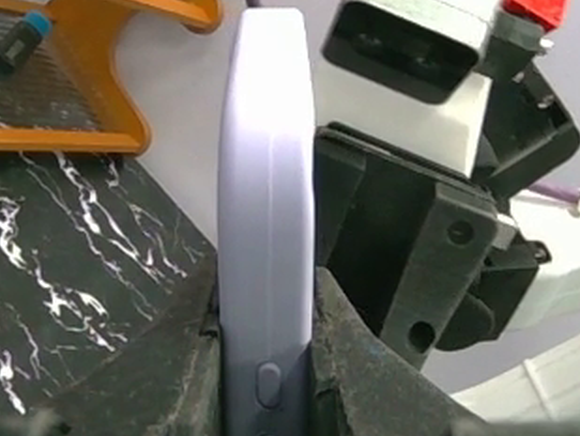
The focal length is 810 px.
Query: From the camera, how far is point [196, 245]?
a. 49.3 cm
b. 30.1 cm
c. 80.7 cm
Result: c
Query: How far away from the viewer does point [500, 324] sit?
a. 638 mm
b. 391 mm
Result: b
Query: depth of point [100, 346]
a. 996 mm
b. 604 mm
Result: b
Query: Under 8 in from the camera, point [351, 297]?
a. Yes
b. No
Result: b
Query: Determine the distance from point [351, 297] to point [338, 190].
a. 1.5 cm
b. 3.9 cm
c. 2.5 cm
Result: b
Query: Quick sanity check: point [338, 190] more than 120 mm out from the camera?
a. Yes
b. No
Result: a
